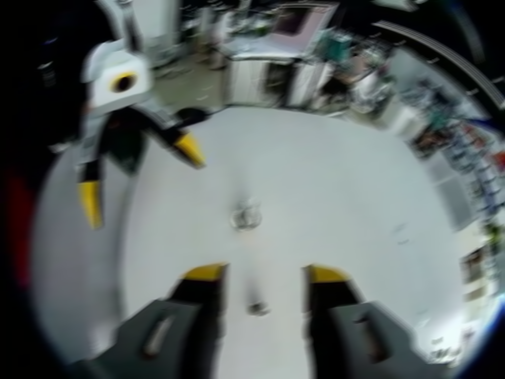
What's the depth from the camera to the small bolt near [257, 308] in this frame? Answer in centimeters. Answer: Approximately 18.1 cm
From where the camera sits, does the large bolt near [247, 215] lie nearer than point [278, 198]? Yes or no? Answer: Yes
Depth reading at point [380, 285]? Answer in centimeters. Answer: Approximately 21.5 cm
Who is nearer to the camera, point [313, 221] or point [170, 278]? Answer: Point [170, 278]
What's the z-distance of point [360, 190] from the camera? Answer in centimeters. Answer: Approximately 34.3 cm
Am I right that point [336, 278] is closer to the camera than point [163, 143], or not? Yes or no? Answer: Yes
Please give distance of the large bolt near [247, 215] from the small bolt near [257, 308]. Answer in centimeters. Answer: Approximately 13.4 cm
